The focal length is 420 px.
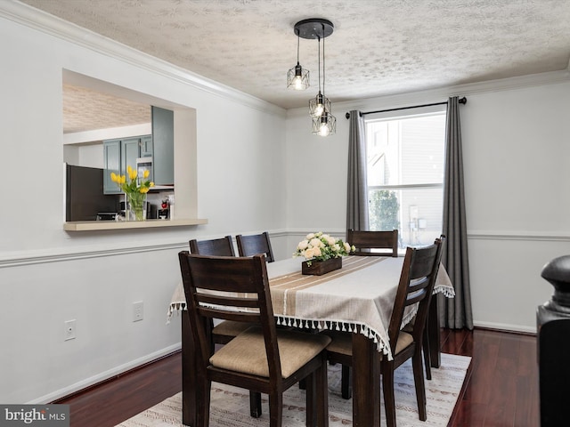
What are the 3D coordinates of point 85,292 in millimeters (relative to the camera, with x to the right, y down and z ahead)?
(-1308, 518, 2793)

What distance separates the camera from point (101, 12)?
2492 mm

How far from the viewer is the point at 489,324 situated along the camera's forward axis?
4051 mm

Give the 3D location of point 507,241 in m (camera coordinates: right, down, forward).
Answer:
(2.08, 0.26, 3.98)

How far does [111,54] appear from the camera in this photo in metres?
2.95

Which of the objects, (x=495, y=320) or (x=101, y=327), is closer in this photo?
(x=101, y=327)

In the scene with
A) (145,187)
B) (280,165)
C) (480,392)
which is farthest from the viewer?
(280,165)

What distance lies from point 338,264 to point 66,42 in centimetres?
221

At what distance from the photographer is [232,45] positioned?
3043mm

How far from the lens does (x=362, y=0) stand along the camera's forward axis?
240cm

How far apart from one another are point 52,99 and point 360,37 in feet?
6.67

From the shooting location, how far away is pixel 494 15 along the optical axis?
8.57ft

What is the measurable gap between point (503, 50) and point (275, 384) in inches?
117

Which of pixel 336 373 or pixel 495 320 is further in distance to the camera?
pixel 495 320

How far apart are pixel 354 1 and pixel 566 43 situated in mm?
1782

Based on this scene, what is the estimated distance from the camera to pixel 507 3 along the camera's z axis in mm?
2449

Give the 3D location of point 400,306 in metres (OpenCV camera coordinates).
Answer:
(0.53, 0.43, 1.96)

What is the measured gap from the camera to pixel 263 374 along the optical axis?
5.76 feet

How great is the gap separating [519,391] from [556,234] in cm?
173

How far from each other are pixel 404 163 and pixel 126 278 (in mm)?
3028

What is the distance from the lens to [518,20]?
8.78 feet

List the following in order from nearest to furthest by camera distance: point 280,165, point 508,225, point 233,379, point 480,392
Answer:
point 233,379
point 480,392
point 508,225
point 280,165
